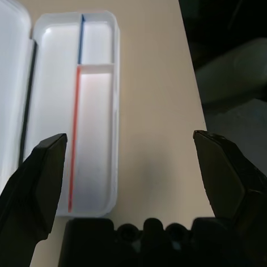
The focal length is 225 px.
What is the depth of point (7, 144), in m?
0.190
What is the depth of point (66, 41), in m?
0.230
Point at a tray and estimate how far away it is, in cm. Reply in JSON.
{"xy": [93, 120], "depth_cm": 20.8}
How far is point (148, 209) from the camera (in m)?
0.189
